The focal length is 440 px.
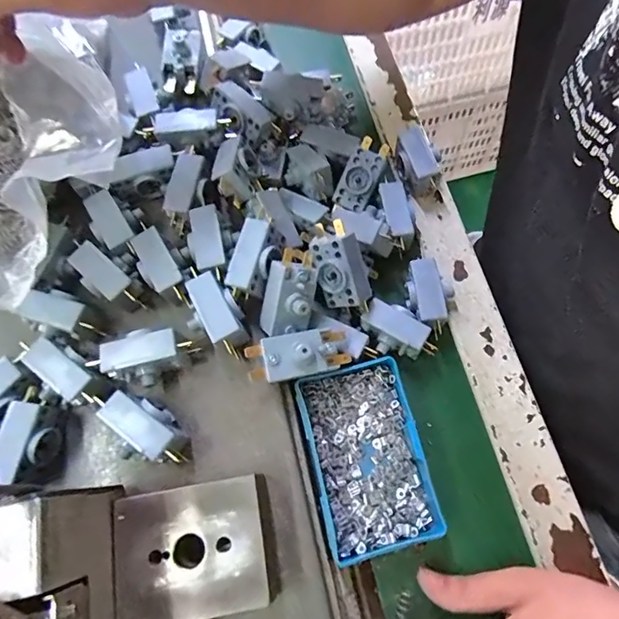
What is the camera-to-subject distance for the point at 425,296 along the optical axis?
12.10 inches

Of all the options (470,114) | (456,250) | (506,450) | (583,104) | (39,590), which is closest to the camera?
(39,590)

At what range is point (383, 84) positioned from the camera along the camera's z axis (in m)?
0.411

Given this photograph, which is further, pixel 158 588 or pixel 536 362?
pixel 536 362

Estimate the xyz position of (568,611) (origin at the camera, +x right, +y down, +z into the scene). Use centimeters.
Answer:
(14.0, 16.3, 22.8)

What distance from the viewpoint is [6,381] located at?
0.939ft

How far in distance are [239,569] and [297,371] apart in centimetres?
11.2

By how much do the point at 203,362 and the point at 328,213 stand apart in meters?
0.141

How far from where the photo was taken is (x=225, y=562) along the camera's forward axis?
24.0 cm

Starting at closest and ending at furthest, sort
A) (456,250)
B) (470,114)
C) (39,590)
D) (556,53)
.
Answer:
(39,590) < (556,53) < (456,250) < (470,114)

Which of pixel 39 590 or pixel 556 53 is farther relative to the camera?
pixel 556 53

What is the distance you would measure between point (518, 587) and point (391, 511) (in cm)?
8.2

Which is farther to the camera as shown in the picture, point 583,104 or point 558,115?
point 558,115

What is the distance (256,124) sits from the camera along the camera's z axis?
0.351 metres

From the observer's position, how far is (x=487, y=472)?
317 millimetres

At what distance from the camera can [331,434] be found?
0.301m

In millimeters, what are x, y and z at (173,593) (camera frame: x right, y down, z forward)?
(-71, 150, 239)

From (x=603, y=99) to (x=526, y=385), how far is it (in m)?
0.184

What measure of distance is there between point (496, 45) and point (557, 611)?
2.959 ft

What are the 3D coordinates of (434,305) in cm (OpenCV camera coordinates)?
(8.9, -0.3, 30.6)

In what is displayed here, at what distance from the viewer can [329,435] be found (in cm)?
30.0

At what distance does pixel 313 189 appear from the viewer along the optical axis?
0.345 m

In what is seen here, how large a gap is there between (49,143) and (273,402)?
0.195 metres
